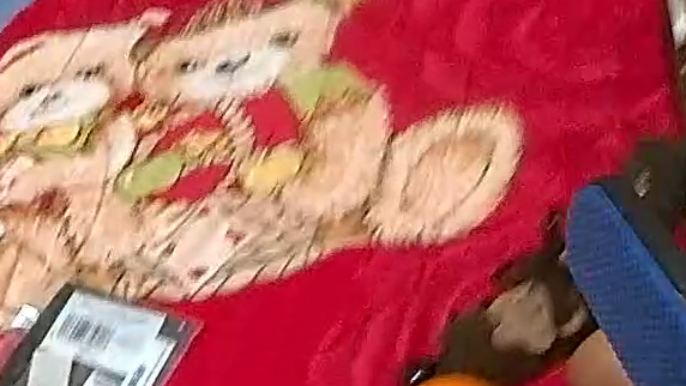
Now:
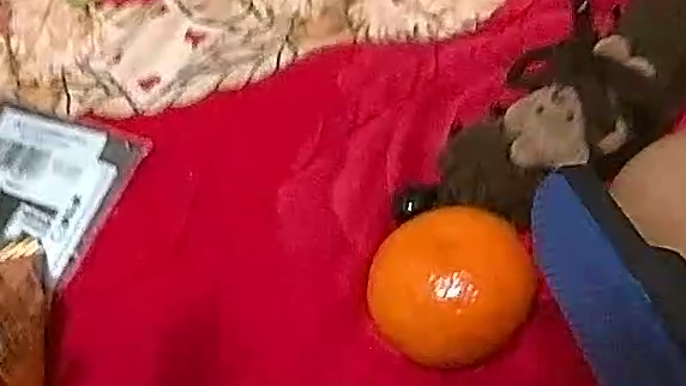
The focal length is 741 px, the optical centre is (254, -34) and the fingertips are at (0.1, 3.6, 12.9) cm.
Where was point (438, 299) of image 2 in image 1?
out of view
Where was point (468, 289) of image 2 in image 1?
out of view
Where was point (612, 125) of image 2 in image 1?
[571, 314]
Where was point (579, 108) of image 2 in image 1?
[548, 300]
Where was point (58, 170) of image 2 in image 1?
[122, 344]
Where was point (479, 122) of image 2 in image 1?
[469, 312]
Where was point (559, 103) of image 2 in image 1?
[532, 297]
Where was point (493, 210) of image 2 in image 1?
[482, 376]
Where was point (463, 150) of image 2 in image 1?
[456, 335]
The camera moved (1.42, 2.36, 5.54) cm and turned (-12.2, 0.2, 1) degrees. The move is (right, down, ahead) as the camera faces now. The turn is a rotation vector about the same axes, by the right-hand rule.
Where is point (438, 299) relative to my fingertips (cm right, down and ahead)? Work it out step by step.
Same point in image 1: out of view, so can't triangulate
Depth ~ 14.6 cm
Right of the camera ~ 4.0 cm
Down from the camera ~ 7.3 cm
Offset = (right, down, depth) - fingertips = (4.0, 7.3, 14.6) - (0.1, 3.6, 12.9) = (3.9, 3.7, 1.7) cm
Is that point where the fingertips would close? no
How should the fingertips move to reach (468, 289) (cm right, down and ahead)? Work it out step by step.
Same point in image 1: out of view, so can't triangulate
Depth ~ 14.4 cm
Right of the camera ~ 4.6 cm
Down from the camera ~ 7.0 cm
Offset = (right, down, depth) - fingertips = (4.6, 7.0, 14.4) - (0.1, 3.6, 12.9) = (4.5, 3.4, 1.5) cm
Is that point where the fingertips would close? no
